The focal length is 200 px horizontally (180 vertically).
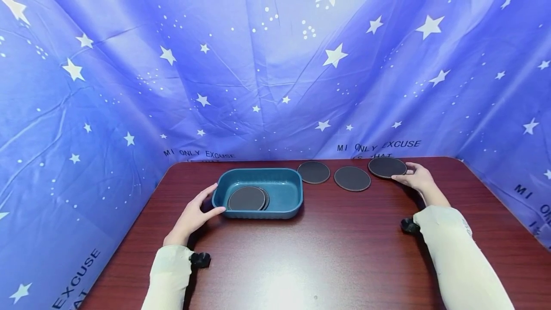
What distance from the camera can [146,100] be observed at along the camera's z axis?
0.559 meters

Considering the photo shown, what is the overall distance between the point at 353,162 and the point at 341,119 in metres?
0.185

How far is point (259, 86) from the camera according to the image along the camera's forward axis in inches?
18.89

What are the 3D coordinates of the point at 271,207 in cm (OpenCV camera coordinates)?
(-0.3, 16.1, 55.7)

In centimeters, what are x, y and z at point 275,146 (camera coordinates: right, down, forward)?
(0.8, -2.9, 65.3)

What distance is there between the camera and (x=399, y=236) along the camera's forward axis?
0.485 m

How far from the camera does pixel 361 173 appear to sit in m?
0.634

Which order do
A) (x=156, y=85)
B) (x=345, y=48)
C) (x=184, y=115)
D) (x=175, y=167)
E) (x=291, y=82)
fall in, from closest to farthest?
(x=345, y=48), (x=291, y=82), (x=156, y=85), (x=184, y=115), (x=175, y=167)

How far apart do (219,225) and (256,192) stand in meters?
0.144

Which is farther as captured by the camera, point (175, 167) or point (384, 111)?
point (175, 167)

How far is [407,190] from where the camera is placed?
0.571 metres

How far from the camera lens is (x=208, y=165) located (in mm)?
755

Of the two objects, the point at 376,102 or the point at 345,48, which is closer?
the point at 345,48

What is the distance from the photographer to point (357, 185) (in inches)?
23.83

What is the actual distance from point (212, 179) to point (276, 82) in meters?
0.419

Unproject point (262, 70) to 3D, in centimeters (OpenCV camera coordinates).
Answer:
(-2.3, -21.0, 44.8)

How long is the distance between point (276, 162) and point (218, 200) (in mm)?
250

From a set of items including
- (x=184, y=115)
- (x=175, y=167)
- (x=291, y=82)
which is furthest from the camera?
(x=175, y=167)

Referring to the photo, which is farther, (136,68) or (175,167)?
(175,167)

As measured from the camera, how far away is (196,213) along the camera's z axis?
49.5cm

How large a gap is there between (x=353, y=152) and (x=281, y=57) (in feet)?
1.387

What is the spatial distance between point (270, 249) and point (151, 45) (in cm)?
60.7

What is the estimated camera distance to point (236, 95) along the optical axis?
1.638 ft
